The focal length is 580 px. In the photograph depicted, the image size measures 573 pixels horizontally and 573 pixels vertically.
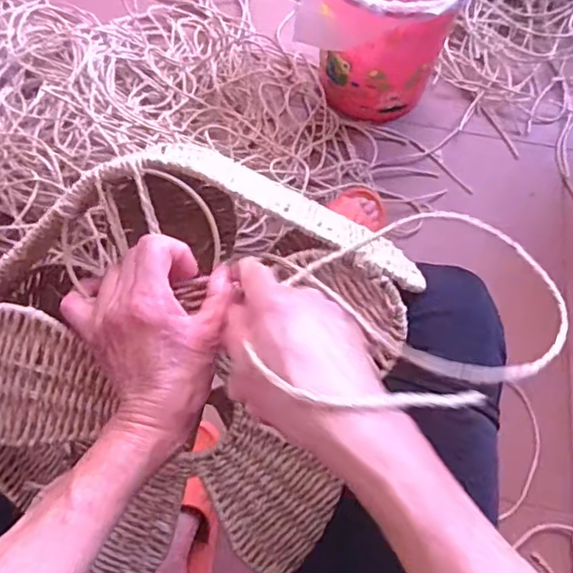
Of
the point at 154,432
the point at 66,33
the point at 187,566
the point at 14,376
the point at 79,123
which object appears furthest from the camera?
the point at 66,33

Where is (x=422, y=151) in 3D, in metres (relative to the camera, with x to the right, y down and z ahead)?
(0.230, -0.227, 0.971)

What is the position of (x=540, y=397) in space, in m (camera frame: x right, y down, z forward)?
(0.353, 0.154, 0.817)

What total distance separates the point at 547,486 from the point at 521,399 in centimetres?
11.4

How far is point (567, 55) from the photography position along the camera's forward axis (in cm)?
101.6

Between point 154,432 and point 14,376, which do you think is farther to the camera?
point 14,376

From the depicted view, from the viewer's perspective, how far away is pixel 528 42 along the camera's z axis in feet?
3.42

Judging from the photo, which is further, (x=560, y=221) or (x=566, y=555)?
(x=560, y=221)

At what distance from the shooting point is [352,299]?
413 mm

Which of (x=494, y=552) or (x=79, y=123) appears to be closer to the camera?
(x=494, y=552)

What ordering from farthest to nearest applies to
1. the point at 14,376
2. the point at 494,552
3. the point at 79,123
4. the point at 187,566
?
the point at 79,123
the point at 187,566
the point at 14,376
the point at 494,552

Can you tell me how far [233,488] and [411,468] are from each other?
205 mm

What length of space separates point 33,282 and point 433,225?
61.8cm

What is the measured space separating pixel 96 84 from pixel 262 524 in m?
0.70

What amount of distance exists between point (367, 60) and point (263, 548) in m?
0.69

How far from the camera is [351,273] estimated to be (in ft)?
1.34

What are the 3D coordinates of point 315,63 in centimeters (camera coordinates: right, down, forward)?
(5.2, -40.3, 103.4)

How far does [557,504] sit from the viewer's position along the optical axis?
2.509ft

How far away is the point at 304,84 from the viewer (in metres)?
1.02

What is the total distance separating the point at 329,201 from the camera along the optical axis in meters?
0.88

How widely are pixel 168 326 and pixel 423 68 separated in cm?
71.3

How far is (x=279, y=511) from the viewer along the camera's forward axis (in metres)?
0.46

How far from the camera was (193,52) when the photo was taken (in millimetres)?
1025
